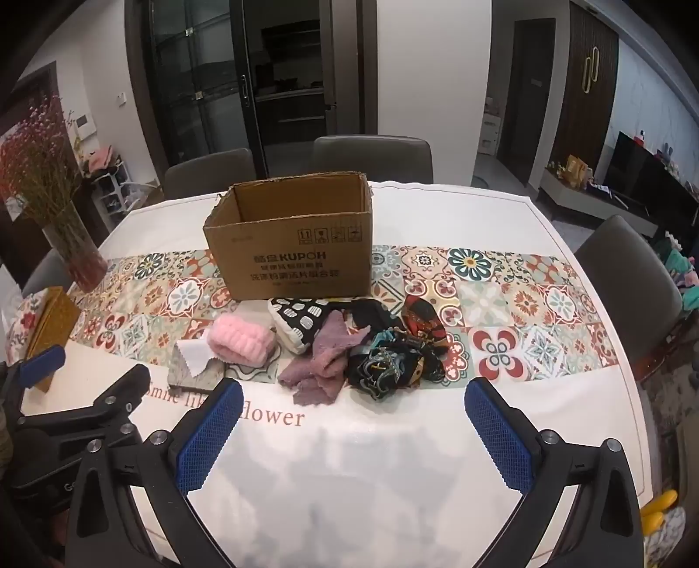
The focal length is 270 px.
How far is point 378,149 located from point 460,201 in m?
0.290

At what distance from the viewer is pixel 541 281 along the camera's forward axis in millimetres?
450

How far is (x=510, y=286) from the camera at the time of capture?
44.3cm

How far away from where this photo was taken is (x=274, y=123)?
2.854m

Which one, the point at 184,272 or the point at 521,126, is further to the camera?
the point at 521,126

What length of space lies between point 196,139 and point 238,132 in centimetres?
34.3

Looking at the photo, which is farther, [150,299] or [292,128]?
[292,128]

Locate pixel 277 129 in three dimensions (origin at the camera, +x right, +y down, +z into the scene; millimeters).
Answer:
(-1004, -2247, 2925)

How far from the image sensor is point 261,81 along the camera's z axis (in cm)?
258.4

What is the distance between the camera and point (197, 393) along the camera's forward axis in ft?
1.075

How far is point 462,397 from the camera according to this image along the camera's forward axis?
32.0 centimetres

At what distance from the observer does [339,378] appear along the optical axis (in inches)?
13.01

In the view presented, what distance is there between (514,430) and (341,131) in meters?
1.815

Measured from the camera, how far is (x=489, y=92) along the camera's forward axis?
2.475m

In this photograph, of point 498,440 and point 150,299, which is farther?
point 150,299

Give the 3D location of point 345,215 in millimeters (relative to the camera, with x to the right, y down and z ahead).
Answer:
(-10, -104, 316)

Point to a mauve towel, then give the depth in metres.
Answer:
[323,363], 0.307 metres

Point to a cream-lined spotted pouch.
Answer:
(297, 323)

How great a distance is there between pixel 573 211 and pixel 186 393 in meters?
2.954
